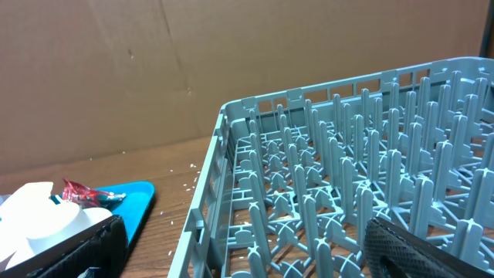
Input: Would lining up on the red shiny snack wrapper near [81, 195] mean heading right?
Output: No.
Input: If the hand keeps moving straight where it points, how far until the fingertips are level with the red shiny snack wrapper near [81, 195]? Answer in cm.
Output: 26.9 centimetres.
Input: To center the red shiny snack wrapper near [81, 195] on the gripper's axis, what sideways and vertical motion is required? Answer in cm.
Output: Left: 27.9 centimetres, down: 19.3 centimetres.
